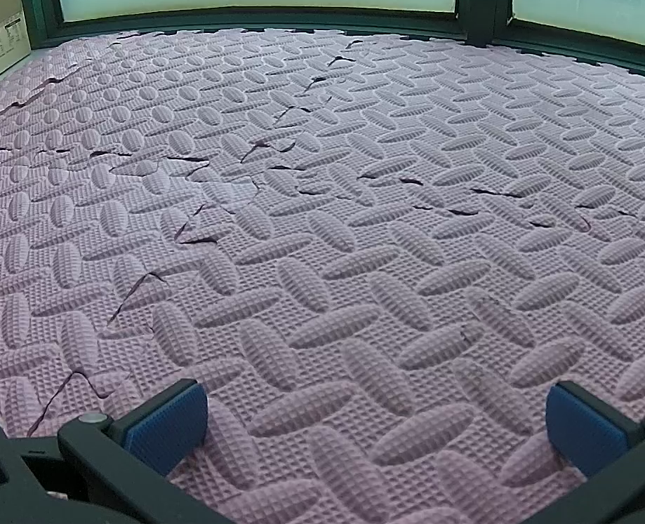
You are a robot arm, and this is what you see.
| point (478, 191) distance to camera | 9.9 inches. |
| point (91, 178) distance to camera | 11.4 inches. |
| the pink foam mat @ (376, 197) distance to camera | 9.9 inches. |
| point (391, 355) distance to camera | 6.9 inches. |
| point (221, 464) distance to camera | 5.7 inches. |
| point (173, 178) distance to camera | 11.0 inches. |
